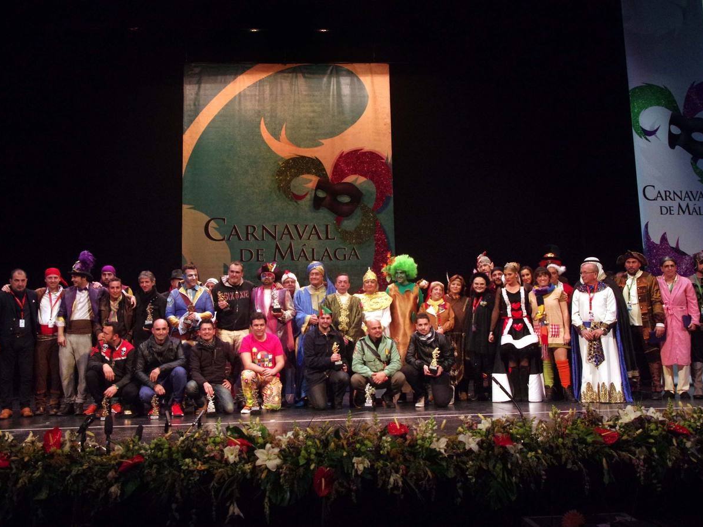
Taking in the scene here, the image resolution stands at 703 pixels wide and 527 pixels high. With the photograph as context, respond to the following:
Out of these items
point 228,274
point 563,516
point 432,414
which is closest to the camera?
point 563,516

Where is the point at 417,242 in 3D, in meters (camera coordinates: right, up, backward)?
(0.88, 0.28, -8.57)

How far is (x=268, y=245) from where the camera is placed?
8310mm

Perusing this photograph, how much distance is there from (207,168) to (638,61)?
565 cm

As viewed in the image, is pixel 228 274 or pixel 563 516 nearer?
pixel 563 516

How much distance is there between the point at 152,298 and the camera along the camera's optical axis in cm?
645

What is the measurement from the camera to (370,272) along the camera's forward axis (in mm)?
7073

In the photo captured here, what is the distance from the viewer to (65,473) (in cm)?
268

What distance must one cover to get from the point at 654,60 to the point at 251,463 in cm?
775

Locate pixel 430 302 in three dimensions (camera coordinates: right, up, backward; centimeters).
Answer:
(85, -42, -699)

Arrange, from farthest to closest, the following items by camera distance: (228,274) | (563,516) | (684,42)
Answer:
(684,42) → (228,274) → (563,516)

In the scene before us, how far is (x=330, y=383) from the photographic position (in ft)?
20.7

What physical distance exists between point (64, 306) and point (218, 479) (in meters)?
4.28

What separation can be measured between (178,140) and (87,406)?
3.66 metres

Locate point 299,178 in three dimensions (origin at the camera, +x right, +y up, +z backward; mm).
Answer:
(-685, 1114, -8447)

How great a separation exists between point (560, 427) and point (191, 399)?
393 cm

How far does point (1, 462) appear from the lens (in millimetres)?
2640

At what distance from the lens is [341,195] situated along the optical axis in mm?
8460

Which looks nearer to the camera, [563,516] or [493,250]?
[563,516]

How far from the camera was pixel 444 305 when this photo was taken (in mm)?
6944

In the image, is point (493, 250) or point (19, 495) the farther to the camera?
point (493, 250)

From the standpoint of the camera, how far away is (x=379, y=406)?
635 cm

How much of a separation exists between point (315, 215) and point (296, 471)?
592 cm
